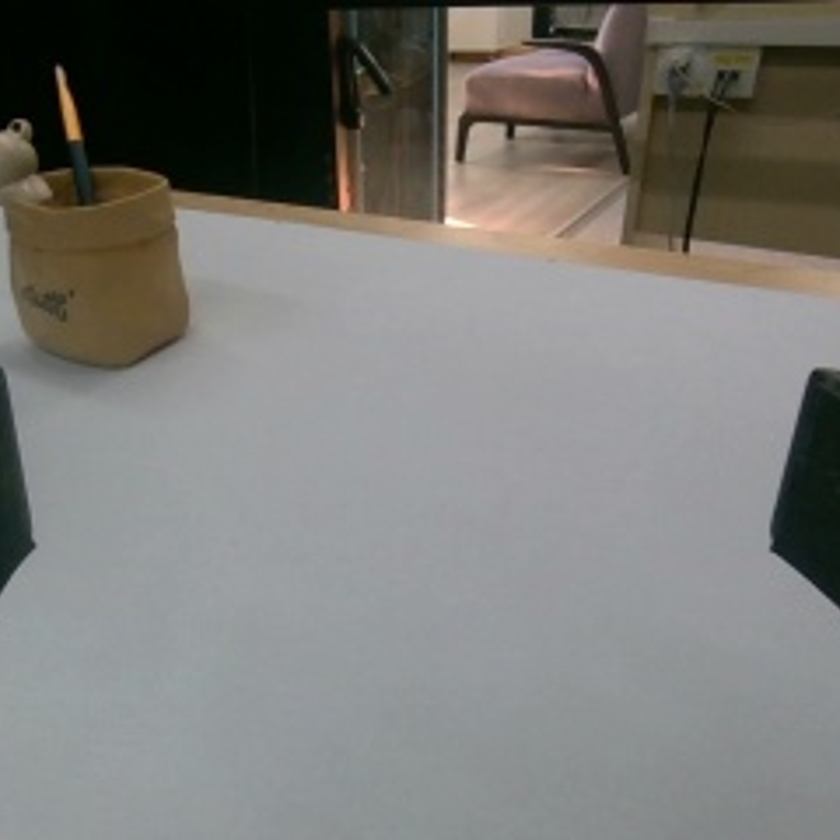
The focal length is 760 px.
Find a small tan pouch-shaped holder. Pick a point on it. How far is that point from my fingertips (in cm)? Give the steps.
Where the fingertips would meet: at (418, 463), depth ≈ 11.2 cm
Small tan pouch-shaped holder: at (96, 253), depth ≈ 32.7 cm
Ahead = object depth - fingertip depth = 32.7 - 11.2 = 21.5 cm
Right of the fingertips ≈ -12.2 cm
Down from the fingertips ≈ -7.8 cm
Distance = √(ahead² + right² + down²) = √(21.5² + (-12.2)² + (-7.8)²) = 25.9 cm
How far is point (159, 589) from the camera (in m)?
0.229
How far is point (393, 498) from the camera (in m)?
0.261
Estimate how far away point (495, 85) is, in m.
3.408
